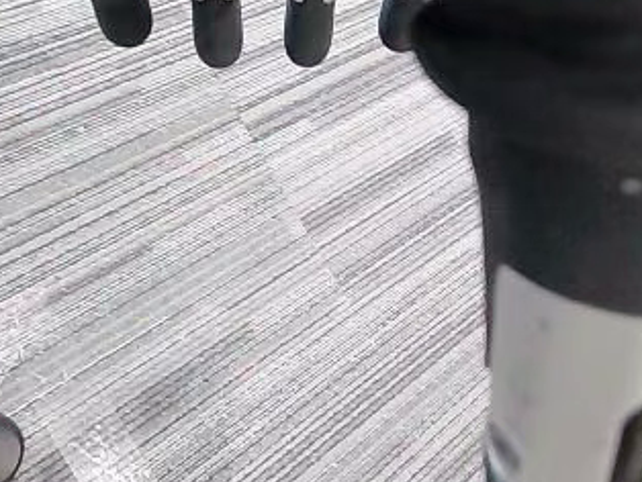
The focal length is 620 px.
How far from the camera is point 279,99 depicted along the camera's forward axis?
2.178 ft

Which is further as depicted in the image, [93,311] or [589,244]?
[93,311]

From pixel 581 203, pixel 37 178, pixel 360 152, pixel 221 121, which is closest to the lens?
pixel 581 203

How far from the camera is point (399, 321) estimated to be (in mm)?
683

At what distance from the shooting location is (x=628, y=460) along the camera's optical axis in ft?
0.263

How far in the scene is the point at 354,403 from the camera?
64.6 centimetres

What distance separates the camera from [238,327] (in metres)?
0.607

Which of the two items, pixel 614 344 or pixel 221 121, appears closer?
pixel 614 344

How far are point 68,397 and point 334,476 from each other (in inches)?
10.49

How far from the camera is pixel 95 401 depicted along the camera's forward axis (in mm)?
543

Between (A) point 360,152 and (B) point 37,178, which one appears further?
(A) point 360,152

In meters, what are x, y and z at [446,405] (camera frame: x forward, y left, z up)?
(0.691, -0.134, -0.176)

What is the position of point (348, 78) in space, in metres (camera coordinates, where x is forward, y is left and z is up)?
(0.705, -0.031, 0.188)

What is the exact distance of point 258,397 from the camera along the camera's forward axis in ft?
1.985

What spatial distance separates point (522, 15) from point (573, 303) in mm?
32

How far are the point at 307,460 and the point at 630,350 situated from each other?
1.912 ft

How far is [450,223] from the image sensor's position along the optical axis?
0.732 m

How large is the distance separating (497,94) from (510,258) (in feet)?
0.069

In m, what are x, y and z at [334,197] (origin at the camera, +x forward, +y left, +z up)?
(0.674, -0.014, 0.049)

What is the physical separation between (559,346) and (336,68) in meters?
0.660

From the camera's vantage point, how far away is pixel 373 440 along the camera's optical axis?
0.649 metres

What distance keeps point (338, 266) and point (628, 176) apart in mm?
602

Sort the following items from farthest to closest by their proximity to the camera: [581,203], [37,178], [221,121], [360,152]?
[360,152]
[221,121]
[37,178]
[581,203]
